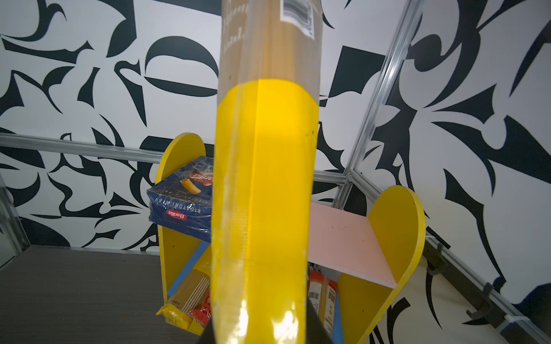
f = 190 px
I need to know which of pixel (428,68) and the shelf at (396,238) is farther from the camera.
Pixel (428,68)
Checking: how far is pixel (131,326) from my camera right now in inches?
Roughly 22.5 in
How much distance lies between the shelf at (396,238) and pixel (93,27), point to point in inches?
Roughly 33.9 in
I want to know how far pixel (374,293) is from the camera. Give it in inches.
Roughly 16.5 in
Range to pixel (339,71) in inches?
Roughly 23.3 in
Give the depth of pixel (133,162) relative to the camera. Give it in inches.
Roughly 26.1 in
At what distance from the camera does pixel (93,27) appear in inches?
Roughly 19.6 in
Distance of pixel (339,71) relative to pixel (131,326) in inches?
Roughly 37.6 in
